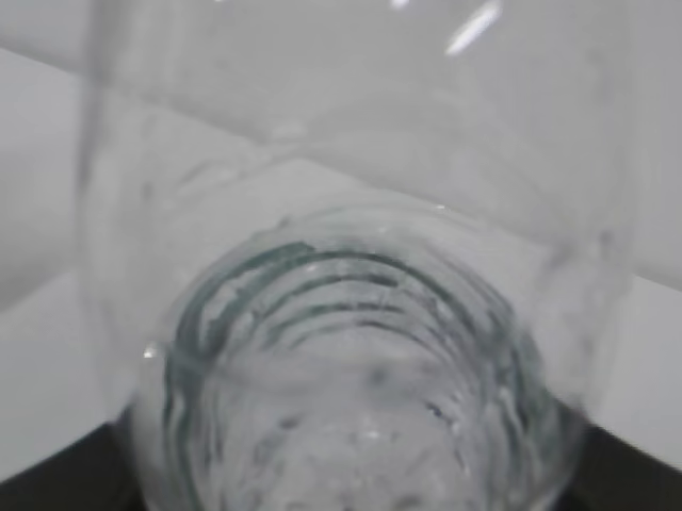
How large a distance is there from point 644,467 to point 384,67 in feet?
1.262

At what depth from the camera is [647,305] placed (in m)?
0.408

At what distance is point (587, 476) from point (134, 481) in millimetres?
56

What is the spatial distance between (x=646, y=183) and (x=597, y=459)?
40.8 cm

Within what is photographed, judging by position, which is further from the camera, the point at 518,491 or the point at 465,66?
the point at 465,66

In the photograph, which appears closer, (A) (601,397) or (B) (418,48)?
(A) (601,397)

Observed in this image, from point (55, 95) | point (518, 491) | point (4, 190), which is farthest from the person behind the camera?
point (55, 95)

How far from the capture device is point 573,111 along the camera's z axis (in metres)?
0.398

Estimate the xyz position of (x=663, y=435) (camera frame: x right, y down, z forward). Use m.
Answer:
(0.189, 0.118, 0.311)

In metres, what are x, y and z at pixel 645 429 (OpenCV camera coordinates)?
(0.179, 0.115, 0.313)

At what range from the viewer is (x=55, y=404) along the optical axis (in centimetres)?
26.8

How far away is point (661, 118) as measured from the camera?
386 mm

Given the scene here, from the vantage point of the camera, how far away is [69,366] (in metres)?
0.287

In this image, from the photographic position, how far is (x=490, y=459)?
9.0 cm

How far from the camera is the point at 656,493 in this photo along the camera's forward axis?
0.199 ft

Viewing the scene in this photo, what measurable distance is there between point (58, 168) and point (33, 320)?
17.4 cm

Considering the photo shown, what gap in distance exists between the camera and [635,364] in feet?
1.166
